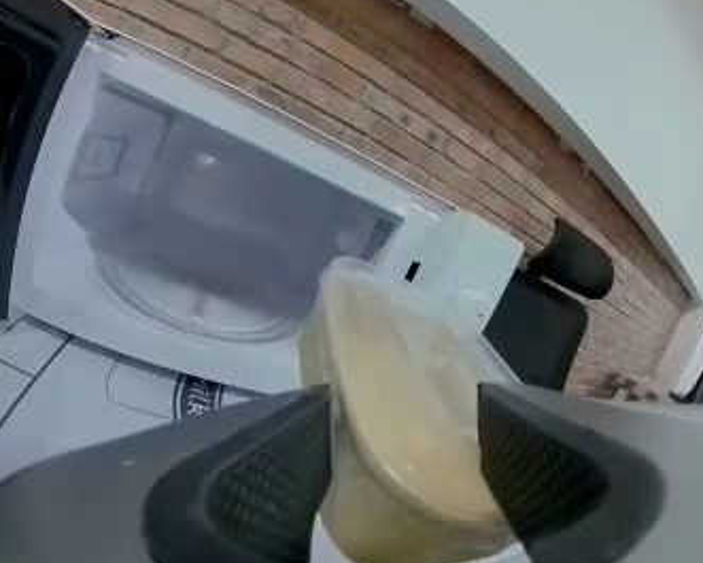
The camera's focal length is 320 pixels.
**Question:** Looking at this photo, would you say the surface at x=107, y=330 is nearer to the camera than the surface at x=194, y=168?
[A] No [B] Yes
**Answer:** B

**Question:** Estimate how far from the lens the surface at x=107, y=338 is.
[A] 0.131 meters [B] 0.472 meters [C] 0.895 meters [D] 0.249 meters
**Answer:** D

**Question:** How far does the surface at x=570, y=62 lie from the point of view of this shot?
[A] 0.585 meters [B] 0.307 meters [C] 0.161 meters [D] 0.084 meters
**Answer:** A

**Question:** What margin of depth does the surface at x=559, y=319 have over the surface at x=249, y=296?
[A] 0.235 meters [B] 0.481 meters [C] 0.984 meters [D] 0.115 meters
**Answer:** B

**Question:** How far off is the surface at x=304, y=41 from whoever took this picture?
[A] 0.331 meters [B] 0.944 meters [C] 0.559 meters
**Answer:** C

